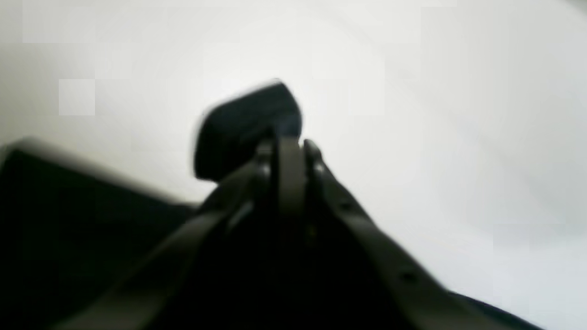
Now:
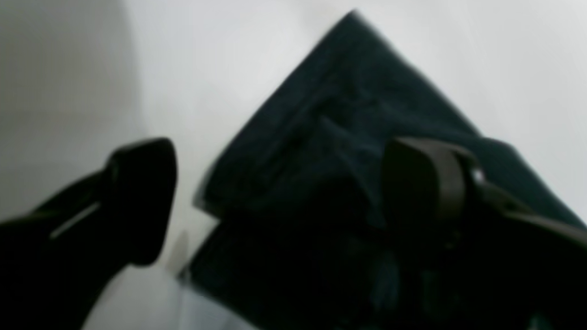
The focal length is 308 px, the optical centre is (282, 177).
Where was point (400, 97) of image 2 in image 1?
[91, 195]
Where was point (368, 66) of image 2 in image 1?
[54, 180]
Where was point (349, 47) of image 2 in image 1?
[34, 171]
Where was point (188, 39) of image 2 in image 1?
out of view
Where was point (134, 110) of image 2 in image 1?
out of view
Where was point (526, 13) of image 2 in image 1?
[217, 90]
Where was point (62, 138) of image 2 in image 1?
out of view
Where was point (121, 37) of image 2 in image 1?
out of view
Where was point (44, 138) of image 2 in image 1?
out of view
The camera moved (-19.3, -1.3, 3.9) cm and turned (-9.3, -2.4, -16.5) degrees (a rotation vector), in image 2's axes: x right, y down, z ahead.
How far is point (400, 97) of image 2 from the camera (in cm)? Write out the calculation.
Same point in image 1: (91, 195)
Lens distortion: small
With the camera's turn undone = (91, 195) rotated by (9.3, 2.4, 16.5) degrees = (115, 93)
Disparity in x = 115 - 400 = -285 px
Pixels from centre = 115 - 282 = -167 px
Depth = (focal length · move right - pixels from centre · move ahead) / disparity = (308 · (-19.3) - (-167) · 3.9) / (-285) = (-5944.4 - (-651.3)) / (-285) = -5293.1 / (-285) = 18.6 cm
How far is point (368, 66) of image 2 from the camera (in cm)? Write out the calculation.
Same point in image 1: (54, 180)
Lens distortion: small
With the camera's turn undone = (54, 180) rotated by (9.3, 2.4, 16.5) degrees = (83, 67)
Disparity in x = 83 - 368 = -285 px
Pixels from centre = 83 - 282 = -199 px
Depth = (focal length · move right - pixels from centre · move ahead) / disparity = (308 · (-19.3) - (-199) · 3.9) / (-285) = (-5944.4 - (-776.1)) / (-285) = -5168.3 / (-285) = 18.1 cm
